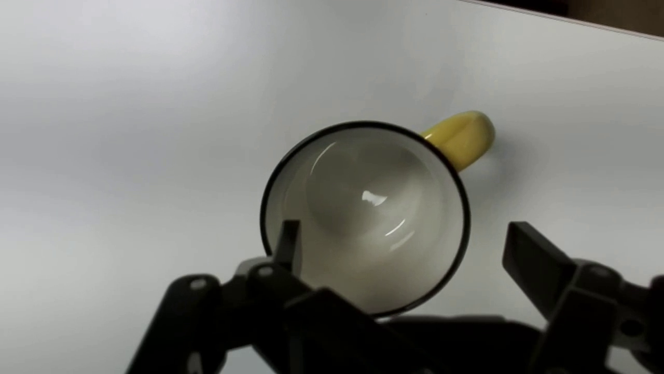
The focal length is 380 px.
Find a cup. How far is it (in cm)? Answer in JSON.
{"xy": [365, 182], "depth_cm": 25.8}
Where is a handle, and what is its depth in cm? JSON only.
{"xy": [462, 135], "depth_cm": 19.5}
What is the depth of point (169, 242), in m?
0.291
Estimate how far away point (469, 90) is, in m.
0.253
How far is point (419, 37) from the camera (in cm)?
24.7
